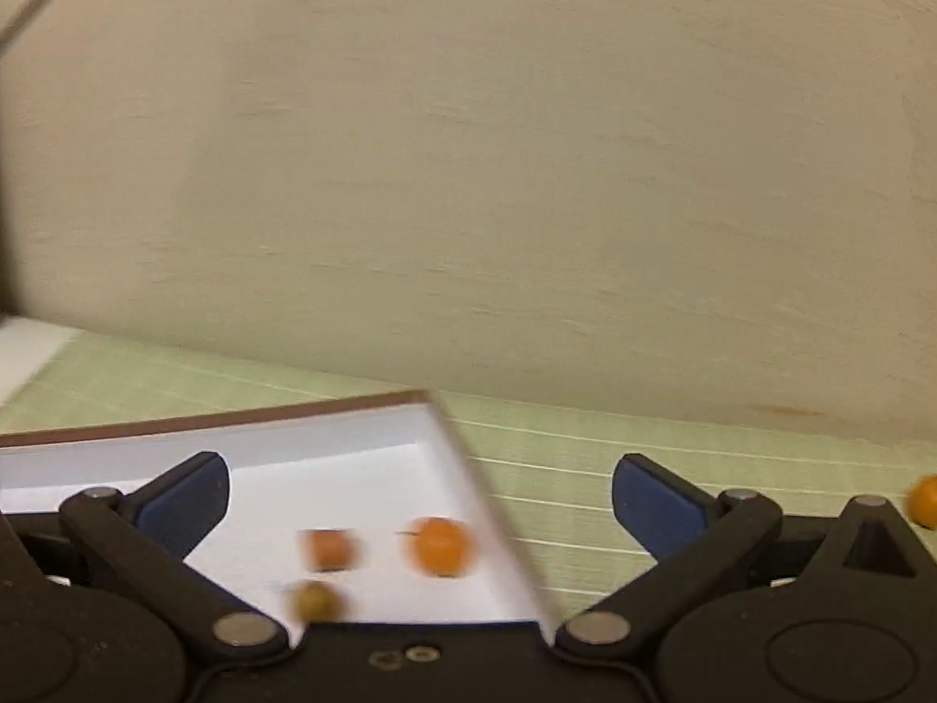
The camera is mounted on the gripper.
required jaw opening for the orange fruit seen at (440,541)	3 cm
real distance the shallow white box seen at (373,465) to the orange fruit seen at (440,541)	10 cm
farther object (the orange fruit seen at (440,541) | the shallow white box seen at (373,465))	The shallow white box
